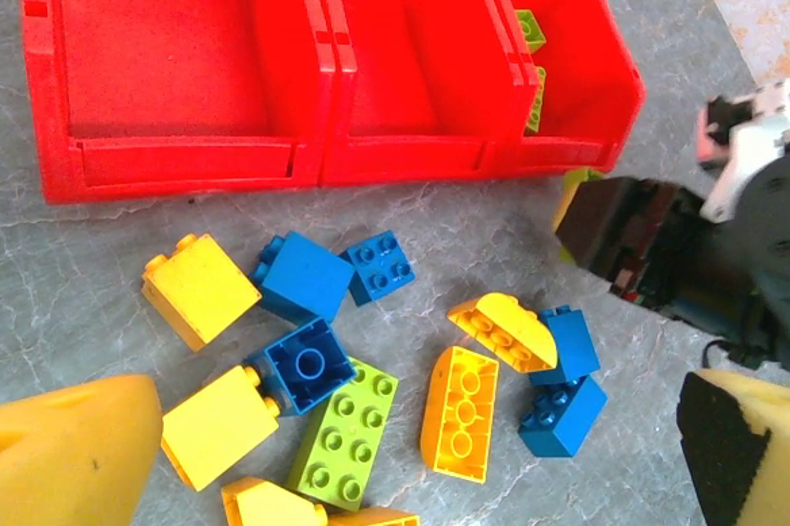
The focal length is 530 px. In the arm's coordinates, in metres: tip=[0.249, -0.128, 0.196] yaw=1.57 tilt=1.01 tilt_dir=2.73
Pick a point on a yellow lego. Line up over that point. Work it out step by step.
Yellow lego: at (196, 288)
Spot straight below the gripper: (219, 429)
Error right in the image: about -0.017 m
Error up in the image: about 0.057 m
Image right, in the arm's axes = (cos(yaw), sin(yaw)) = (cos(1.57), sin(1.57)) = (0.001, 1.000)
Image up, in the arm's axes = (-sin(yaw), cos(yaw)) = (-1.000, 0.001)
Move = error right * image right + error up * image up = -0.017 * (0.001, 1.000) + 0.057 * (-1.000, 0.001) = (-0.057, -0.017) m
New position = tip + move = (0.249, -0.128) + (-0.057, -0.017) = (0.192, -0.145) m
Distance to move = sqrt((-0.057)^2 + (-0.017)^2) = 0.059 m
Lined up before moving (within 0.02 m)? 0.059 >= 0.02, so no
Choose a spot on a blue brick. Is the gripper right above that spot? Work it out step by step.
Blue brick: at (305, 364)
Spot straight below the gripper: (219, 429)
Error right in the image: about 0.034 m
Error up in the image: about 0.028 m
Image right, in the arm's axes = (cos(yaw), sin(yaw)) = (cos(1.57), sin(1.57)) = (0.001, 1.000)
Image up, in the arm's axes = (-sin(yaw), cos(yaw)) = (-1.000, 0.001)
Move = error right * image right + error up * image up = 0.034 * (0.001, 1.000) + 0.028 * (-1.000, 0.001) = (-0.028, 0.034) m
New position = tip + move = (0.249, -0.128) + (-0.028, 0.034) = (0.221, -0.094) m
Distance to move = sqrt((-0.028)^2 + 0.034^2) = 0.044 m
Lined up (within 0.02 m)? 0.044 >= 0.02, so no
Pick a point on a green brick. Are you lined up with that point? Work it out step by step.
Green brick: at (336, 457)
Spot straight below the gripper: (219, 429)
Error right in the image: about 0.057 m
Error up in the image: about -0.010 m
Image right, in the arm's axes = (cos(yaw), sin(yaw)) = (cos(1.57), sin(1.57)) = (0.001, 1.000)
Image up, in the arm's axes = (-sin(yaw), cos(yaw)) = (-1.000, 0.001)
Move = error right * image right + error up * image up = 0.057 * (0.001, 1.000) + (-0.010) * (-1.000, 0.001) = (0.010, 0.057) m
New position = tip + move = (0.249, -0.128) + (0.010, 0.057) = (0.259, -0.071) m
Distance to move = sqrt(0.010^2 + 0.057^2) = 0.058 m
Lined up (within 0.02 m)? 0.058 >= 0.02, so no
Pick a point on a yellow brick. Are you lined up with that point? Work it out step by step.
Yellow brick: at (506, 329)
Spot straight below the gripper: (219, 429)
Error right in the image: about 0.152 m
Error up in the image: about 0.056 m
Image right, in the arm's axes = (cos(yaw), sin(yaw)) = (cos(1.57), sin(1.57)) = (0.001, 1.000)
Image up, in the arm's axes = (-sin(yaw), cos(yaw)) = (-1.000, 0.001)
Move = error right * image right + error up * image up = 0.152 * (0.001, 1.000) + 0.056 * (-1.000, 0.001) = (-0.056, 0.152) m
New position = tip + move = (0.249, -0.128) + (-0.056, 0.152) = (0.193, 0.024) m
Distance to move = sqrt((-0.056)^2 + 0.152^2) = 0.162 m
Lined up (within 0.02 m)? 0.162 >= 0.02, so no
